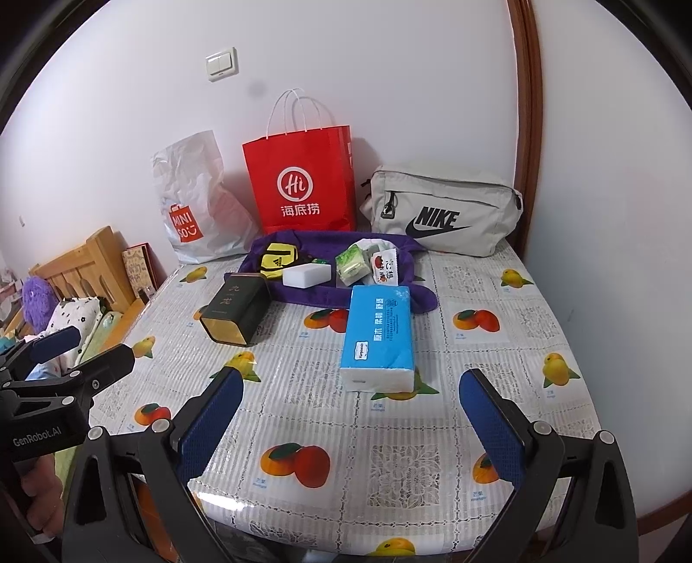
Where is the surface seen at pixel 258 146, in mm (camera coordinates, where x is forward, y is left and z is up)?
(504, 209, 331)

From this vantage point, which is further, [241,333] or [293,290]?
[293,290]

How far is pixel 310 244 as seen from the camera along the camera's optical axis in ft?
2.052

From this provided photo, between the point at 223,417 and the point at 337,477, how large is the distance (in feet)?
0.725

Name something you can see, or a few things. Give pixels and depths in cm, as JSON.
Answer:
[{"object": "white sponge", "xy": [307, 275], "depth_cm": 43.5}, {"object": "white strawberry packet", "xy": [383, 269], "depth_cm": 46.6}, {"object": "green tissue packet", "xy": [353, 264], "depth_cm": 48.5}, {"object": "dark tin box", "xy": [236, 310], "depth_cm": 38.5}, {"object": "yellow pouch", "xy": [277, 258], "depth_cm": 54.5}, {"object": "purple cloth", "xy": [333, 297], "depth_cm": 45.1}]

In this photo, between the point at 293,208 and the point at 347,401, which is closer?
the point at 347,401

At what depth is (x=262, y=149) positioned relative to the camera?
1.668 feet

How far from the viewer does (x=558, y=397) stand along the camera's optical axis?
10.62 inches

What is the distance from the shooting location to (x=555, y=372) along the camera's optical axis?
0.303 meters

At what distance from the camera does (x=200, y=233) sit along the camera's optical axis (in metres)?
0.549

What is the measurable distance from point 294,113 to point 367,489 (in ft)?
2.495

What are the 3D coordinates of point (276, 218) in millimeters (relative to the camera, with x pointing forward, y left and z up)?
(623, 187, 187)

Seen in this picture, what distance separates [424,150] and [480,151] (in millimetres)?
160

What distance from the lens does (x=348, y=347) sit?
32.2 cm

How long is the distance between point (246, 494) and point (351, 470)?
127 mm

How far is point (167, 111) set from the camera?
0.511 meters

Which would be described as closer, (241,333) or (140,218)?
(241,333)

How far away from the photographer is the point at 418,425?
28.5 cm
